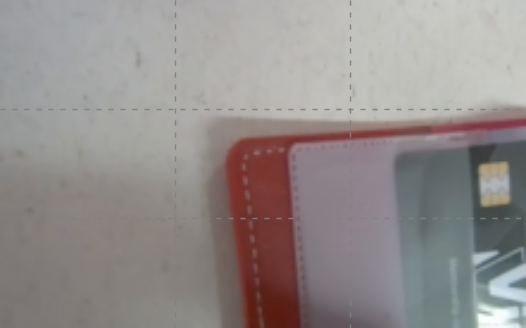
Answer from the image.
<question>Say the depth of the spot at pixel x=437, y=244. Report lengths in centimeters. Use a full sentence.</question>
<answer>Looking through the camera, the spot at pixel x=437, y=244 is about 10.0 centimetres away.</answer>
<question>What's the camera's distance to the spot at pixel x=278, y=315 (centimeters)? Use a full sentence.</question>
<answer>The range from the camera to the spot at pixel x=278, y=315 is 9.1 centimetres.</answer>
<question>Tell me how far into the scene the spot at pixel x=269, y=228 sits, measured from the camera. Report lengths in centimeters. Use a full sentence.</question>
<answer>The spot at pixel x=269, y=228 is at a depth of 9.1 centimetres.</answer>
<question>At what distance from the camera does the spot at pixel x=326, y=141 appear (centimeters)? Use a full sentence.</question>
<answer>The spot at pixel x=326, y=141 appears at a camera distance of 9.4 centimetres.</answer>
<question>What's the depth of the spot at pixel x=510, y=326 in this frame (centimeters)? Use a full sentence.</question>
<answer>Along the camera's viewing axis, the spot at pixel x=510, y=326 is 10.4 centimetres out.</answer>
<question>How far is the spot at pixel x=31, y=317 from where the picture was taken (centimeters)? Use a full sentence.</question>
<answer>From the look of it, the spot at pixel x=31, y=317 is 8.7 centimetres from the camera.</answer>
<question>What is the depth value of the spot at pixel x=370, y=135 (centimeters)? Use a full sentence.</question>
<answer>The spot at pixel x=370, y=135 has a depth from the camera of 9.8 centimetres.</answer>
